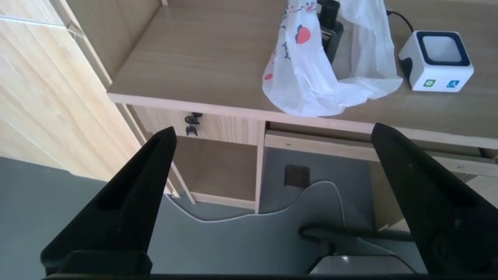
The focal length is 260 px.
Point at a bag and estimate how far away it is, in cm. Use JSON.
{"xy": [312, 74], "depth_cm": 39.9}
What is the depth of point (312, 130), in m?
0.57
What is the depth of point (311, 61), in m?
0.40
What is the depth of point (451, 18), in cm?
67.5
